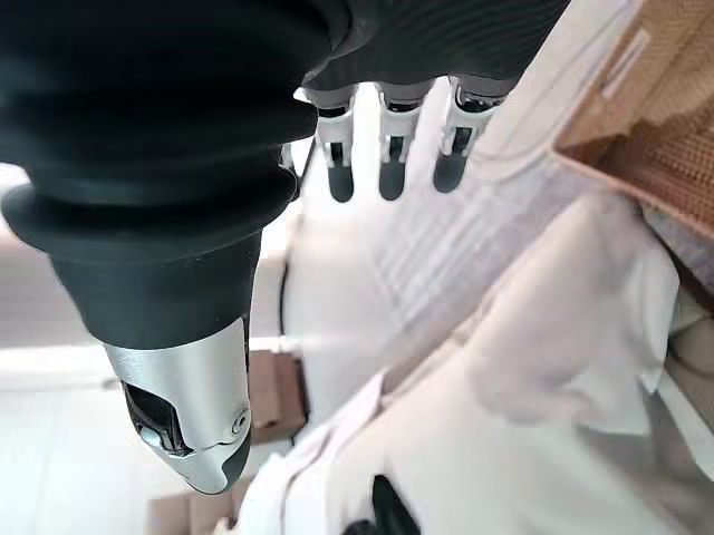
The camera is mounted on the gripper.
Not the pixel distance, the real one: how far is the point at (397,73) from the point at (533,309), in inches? 16
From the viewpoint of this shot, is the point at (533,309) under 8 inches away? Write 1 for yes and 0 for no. 0
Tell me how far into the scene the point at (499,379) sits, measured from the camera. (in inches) 16
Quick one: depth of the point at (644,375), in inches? 14
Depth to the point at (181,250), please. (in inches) 2
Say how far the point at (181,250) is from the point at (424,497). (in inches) 20
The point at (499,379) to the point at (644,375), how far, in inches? 5
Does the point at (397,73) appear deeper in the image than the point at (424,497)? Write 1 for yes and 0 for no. 0
